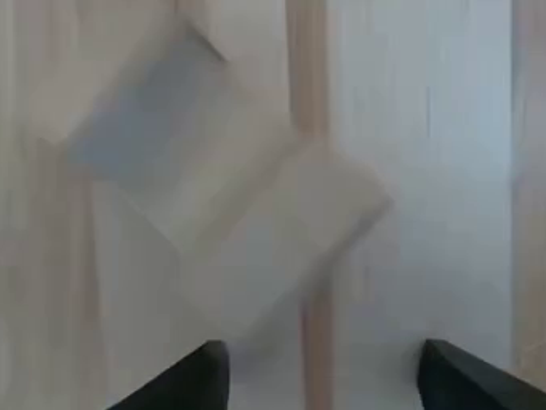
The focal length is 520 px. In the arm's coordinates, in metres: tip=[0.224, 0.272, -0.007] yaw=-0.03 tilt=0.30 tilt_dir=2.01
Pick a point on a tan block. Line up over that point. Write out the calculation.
Tan block: at (236, 197)
Going straight down, the gripper lands at: (328, 363)
Offset right in the picture ≈ -0.018 m
Offset up in the picture ≈ 0.034 m
Picture right, in the arm's axes = (cos(yaw), sin(yaw)) = (cos(-0.03), sin(-0.03)) = (1.000, -0.030)
Picture up, in the arm's axes = (-sin(yaw), cos(yaw)) = (0.030, 1.000)
Move = offset right × picture right + offset up × picture up = -0.018 × (1.000, -0.030) + 0.034 × (0.030, 1.000) = (-0.017, 0.035) m
Goal = tip + move = (0.224, 0.272) + (-0.017, 0.035) = (0.207, 0.307) m
Distance to move = √((-0.017)² + 0.035²) = 0.039 m
Already lined up (within 0.02 m)? 0.039 ≥ 0.02, so no
